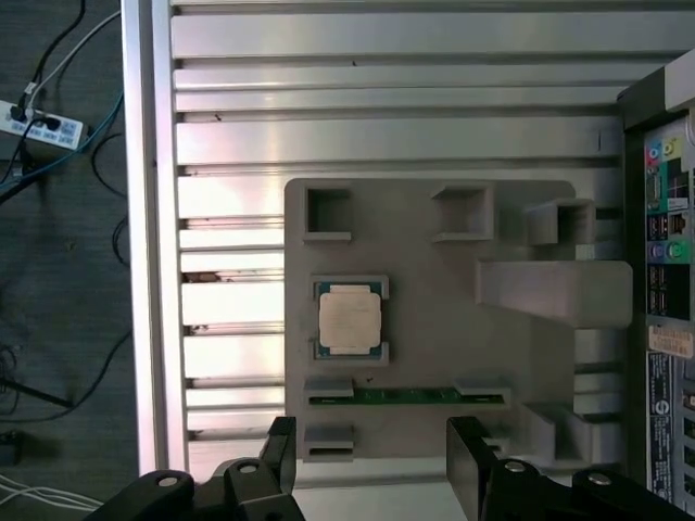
Q: Based on this photo, what's the distance between the grey tray at (434, 327) and the cpu at (350, 319)?
A: 6.6 centimetres.
Q: What is the distance between the camera and the spot at (408, 394)?
A: 31.2 centimetres.
Q: How far does the camera sit from the spot at (550, 431)?
A: 28.5 centimetres.
Q: Using depth, how far is the spot at (231, 288) from the spot at (220, 114)?
A: 13.0 centimetres.
Q: Next, the distance between the spot at (408, 394) and the spot at (611, 421).
A: 16.5 centimetres.
Q: Let me check the distance from the spot at (550, 431) to the spot at (439, 51).
A: 28.2 centimetres.
Q: Would you say the cpu at (350, 319) lies more than 70 centimetres from where the camera is? Yes or no?
A: No.
